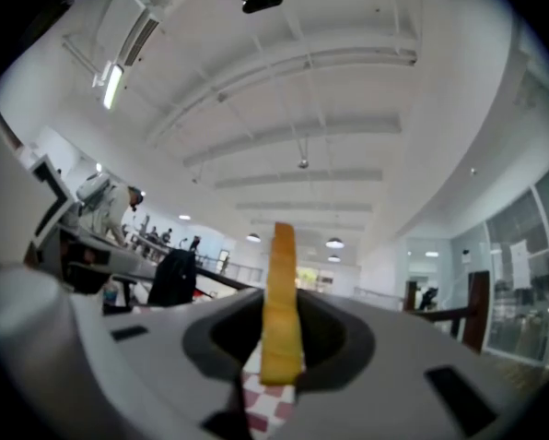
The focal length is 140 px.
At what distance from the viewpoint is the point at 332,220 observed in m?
5.342

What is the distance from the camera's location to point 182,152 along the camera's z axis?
11.360 ft

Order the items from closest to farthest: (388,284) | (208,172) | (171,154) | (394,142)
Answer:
1. (394,142)
2. (388,284)
3. (171,154)
4. (208,172)

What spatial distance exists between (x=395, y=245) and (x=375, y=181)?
162.6cm

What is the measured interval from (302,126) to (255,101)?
0.957m

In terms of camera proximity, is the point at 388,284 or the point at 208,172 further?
the point at 208,172

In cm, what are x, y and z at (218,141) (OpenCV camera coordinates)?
(-135.0, -188.9, 297.2)

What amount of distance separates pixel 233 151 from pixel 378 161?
3.292m

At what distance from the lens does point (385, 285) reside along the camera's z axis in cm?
271.4

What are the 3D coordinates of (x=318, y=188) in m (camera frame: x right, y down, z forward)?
(1.299, -0.938, 3.955)

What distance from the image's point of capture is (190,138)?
9.585ft

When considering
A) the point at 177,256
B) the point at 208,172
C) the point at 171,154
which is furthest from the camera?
the point at 208,172

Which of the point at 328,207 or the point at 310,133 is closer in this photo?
the point at 310,133

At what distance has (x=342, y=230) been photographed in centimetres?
546.5

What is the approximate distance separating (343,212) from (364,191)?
1236 mm

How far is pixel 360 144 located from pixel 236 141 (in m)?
2.683

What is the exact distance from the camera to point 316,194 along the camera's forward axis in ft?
13.892

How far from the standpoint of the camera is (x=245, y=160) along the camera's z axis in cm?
354.4

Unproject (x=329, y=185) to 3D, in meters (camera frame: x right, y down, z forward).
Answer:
(1.549, -0.973, 3.703)

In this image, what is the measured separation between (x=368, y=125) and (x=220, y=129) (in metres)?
2.904

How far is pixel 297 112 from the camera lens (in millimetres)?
2021

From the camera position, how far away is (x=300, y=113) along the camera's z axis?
80.15 inches

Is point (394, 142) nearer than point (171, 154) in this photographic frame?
Yes
